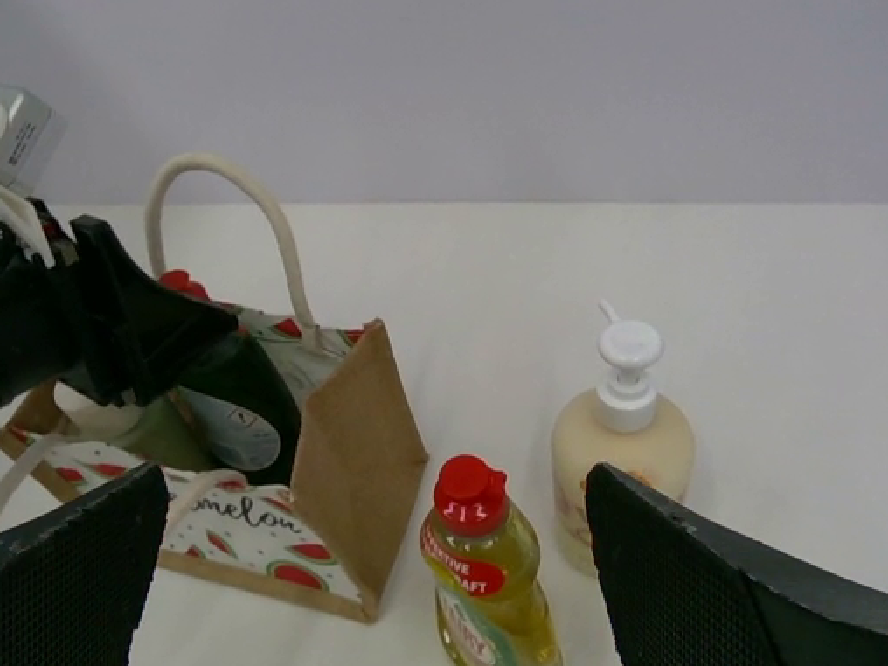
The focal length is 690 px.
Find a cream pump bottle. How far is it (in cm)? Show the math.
Pixel: (626, 453)
Opposite edges: (557, 423), (692, 476)
Apparent size = √((692 - 557)² + (476 - 423)²) = 145 px
Real size ≈ 7.6 cm
Distance = focal length · real size / apparent size = 690 · 7.6 / 145 = 36.2 cm
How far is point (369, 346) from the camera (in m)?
0.41
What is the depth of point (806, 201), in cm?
63.9
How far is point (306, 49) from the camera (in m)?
0.66
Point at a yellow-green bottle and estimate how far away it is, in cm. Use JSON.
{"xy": [495, 619], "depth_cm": 30.7}
